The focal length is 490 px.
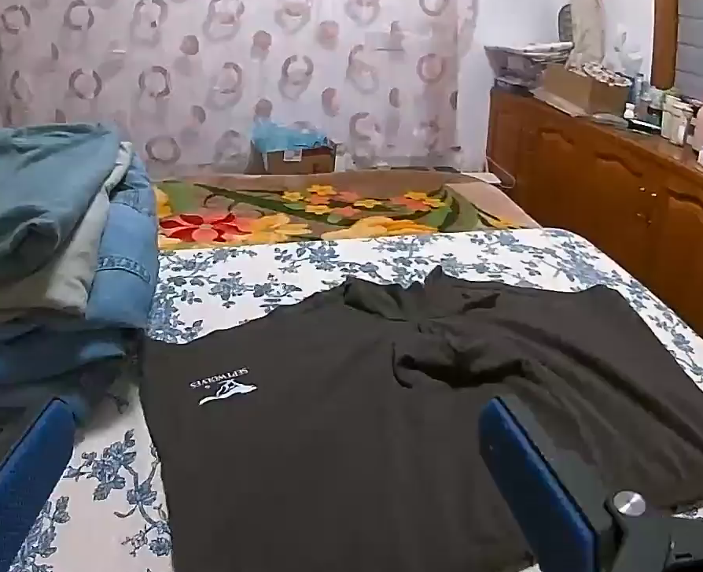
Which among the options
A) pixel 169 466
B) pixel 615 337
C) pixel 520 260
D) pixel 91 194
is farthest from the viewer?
pixel 520 260

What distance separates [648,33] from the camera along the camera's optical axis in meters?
1.455

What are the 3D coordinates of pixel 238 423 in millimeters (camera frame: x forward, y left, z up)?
(279, 66, -84)

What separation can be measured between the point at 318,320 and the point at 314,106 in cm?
178.9

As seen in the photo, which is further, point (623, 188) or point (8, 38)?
point (8, 38)

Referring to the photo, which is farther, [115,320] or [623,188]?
[623,188]

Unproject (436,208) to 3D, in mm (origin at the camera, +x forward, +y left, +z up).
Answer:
(1325, -237, 210)

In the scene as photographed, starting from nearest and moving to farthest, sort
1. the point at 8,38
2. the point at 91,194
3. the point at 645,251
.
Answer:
1. the point at 91,194
2. the point at 645,251
3. the point at 8,38

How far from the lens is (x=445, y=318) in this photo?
38.6 centimetres

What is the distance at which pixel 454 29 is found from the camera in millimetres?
1915

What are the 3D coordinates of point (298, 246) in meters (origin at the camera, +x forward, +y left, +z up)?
(0.496, 0.054, 0.040)

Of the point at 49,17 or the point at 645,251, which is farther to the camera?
the point at 49,17

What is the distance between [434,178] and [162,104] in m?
1.188

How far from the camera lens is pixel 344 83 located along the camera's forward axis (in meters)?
1.954

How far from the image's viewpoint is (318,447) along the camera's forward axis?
26.8 cm

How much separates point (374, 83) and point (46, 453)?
6.911 ft

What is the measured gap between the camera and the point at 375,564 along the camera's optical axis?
0.205 metres

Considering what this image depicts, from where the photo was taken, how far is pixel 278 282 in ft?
1.427

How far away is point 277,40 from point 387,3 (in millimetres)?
500

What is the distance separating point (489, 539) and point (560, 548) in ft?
0.573

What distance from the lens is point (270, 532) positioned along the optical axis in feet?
0.711

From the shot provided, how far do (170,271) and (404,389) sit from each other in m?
0.255

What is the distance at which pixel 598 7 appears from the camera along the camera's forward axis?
161.9cm
